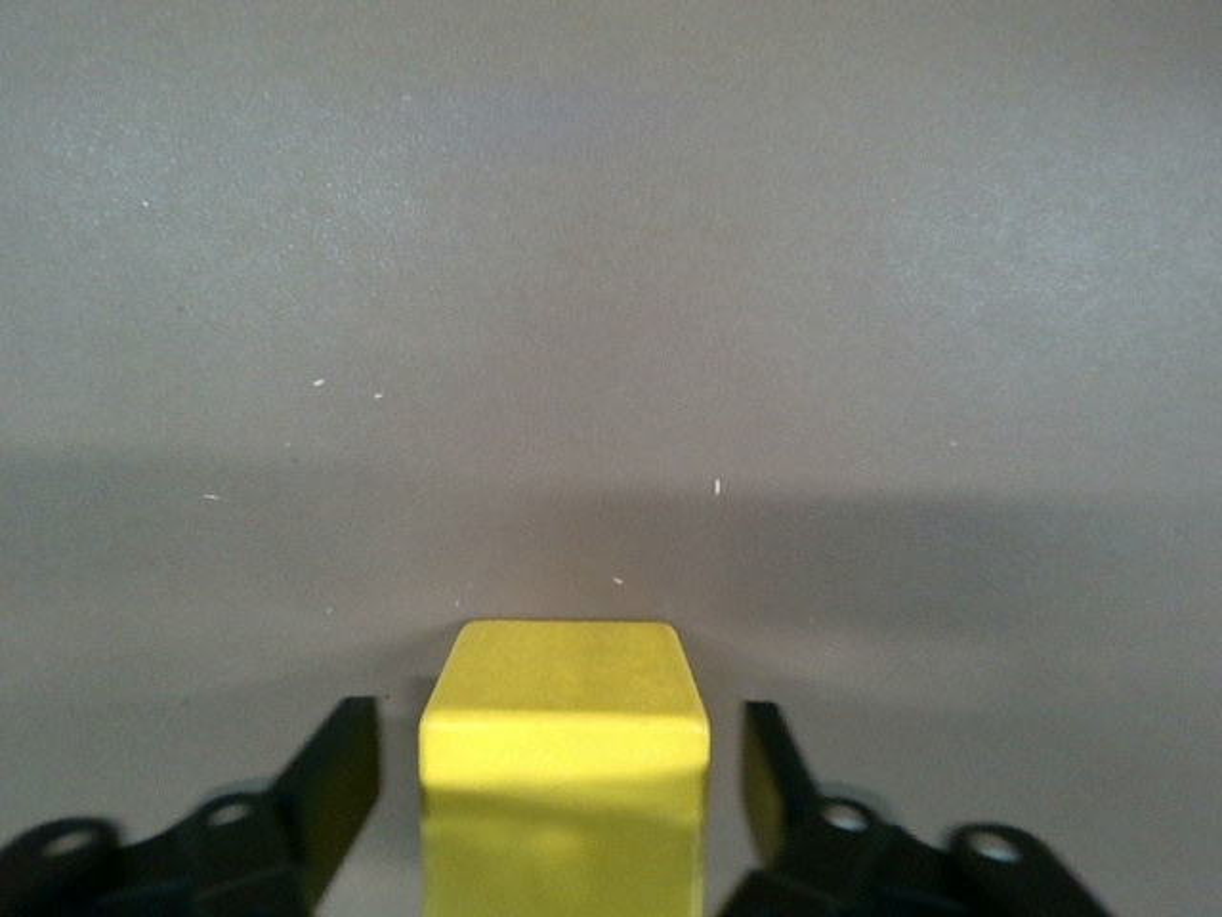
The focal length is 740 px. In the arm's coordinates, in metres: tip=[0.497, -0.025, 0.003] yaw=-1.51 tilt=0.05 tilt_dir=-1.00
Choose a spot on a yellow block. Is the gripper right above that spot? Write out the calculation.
Yellow block: at (562, 726)
Going straight down, the gripper lands at: (567, 730)
Offset right in the picture ≈ -0.001 m
Offset up in the picture ≈ 0.019 m
Picture right, in the arm's axes = (cos(yaw), sin(yaw)) = (cos(-1.51), sin(-1.51)) = (0.061, -0.998)
Picture up, in the arm's axes = (-sin(yaw), cos(yaw)) = (0.998, 0.061)
Move = offset right * picture right + offset up * picture up = -0.001 * (0.061, -0.998) + 0.019 * (0.998, 0.061) = (0.019, 0.002) m
Goal = tip + move = (0.497, -0.025) + (0.019, 0.002) = (0.516, -0.023) m
Length of the move = sqrt(0.019^2 + 0.002^2) = 0.019 m
Lined up (within 0.02 m)? 0.019 < 0.02, so yes
